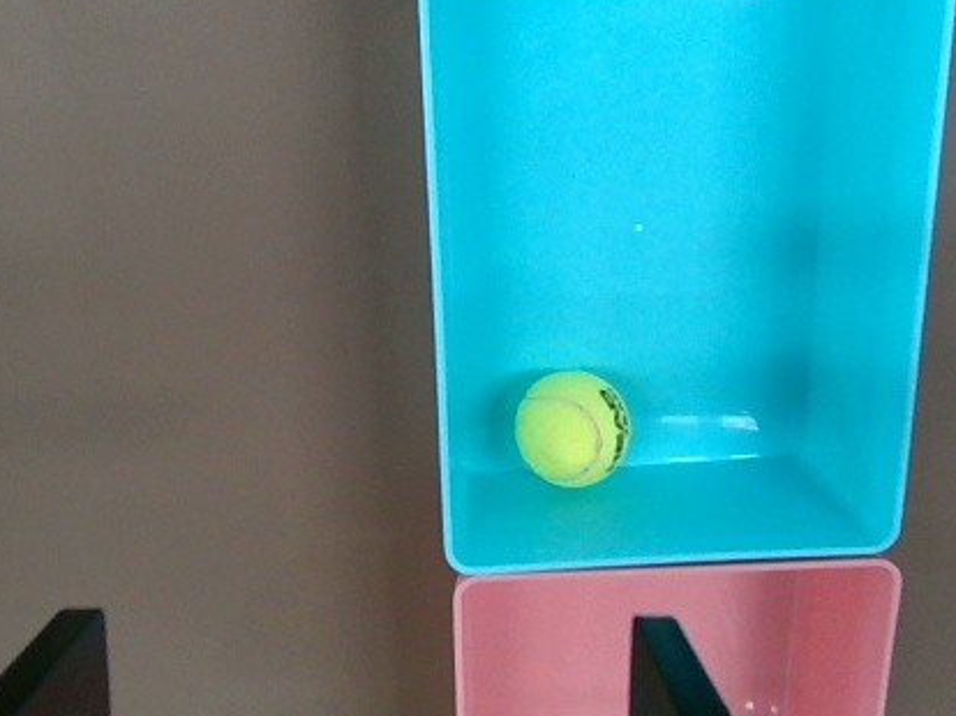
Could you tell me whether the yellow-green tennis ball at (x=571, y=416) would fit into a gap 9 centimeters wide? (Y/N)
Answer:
Y.
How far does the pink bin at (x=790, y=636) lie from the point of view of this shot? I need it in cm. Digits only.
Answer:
59.7
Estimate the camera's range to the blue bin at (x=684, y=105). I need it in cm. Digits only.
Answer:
50.9
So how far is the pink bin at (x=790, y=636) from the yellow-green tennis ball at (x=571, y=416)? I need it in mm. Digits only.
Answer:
248
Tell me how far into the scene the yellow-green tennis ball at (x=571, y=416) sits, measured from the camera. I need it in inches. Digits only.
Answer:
19.7
